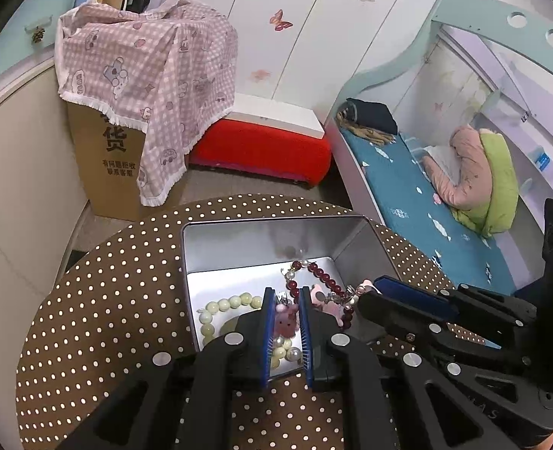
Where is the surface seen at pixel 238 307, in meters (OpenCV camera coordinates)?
(-0.030, 0.062, 0.170)

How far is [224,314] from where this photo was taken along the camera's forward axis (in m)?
0.17

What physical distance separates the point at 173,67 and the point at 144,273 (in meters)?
0.56

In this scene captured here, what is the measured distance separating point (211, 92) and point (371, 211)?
82.8 centimetres

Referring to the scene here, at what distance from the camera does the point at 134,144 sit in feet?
2.19

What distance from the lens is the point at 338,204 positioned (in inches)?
56.81

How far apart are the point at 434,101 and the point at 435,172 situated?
597mm

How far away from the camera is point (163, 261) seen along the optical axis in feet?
0.59

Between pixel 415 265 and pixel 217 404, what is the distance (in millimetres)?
297

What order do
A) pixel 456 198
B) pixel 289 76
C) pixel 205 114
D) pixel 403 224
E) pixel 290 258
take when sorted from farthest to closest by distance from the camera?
1. pixel 289 76
2. pixel 456 198
3. pixel 205 114
4. pixel 403 224
5. pixel 290 258

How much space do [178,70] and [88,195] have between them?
0.72 meters

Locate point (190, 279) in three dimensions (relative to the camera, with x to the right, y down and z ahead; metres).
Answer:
(-0.068, 0.042, 0.174)

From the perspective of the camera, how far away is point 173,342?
5.63 inches

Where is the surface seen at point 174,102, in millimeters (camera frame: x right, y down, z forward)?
(-280, -335, 535)

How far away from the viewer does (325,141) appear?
1.20 metres

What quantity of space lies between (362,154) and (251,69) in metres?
0.79

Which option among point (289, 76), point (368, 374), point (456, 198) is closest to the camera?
point (368, 374)

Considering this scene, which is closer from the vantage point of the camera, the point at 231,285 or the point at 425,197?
the point at 231,285

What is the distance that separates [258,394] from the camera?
136 mm

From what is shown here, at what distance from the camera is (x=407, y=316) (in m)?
0.11

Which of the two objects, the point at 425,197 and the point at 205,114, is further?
the point at 425,197

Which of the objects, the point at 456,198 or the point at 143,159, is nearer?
the point at 143,159

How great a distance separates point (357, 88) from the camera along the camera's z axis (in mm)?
1209
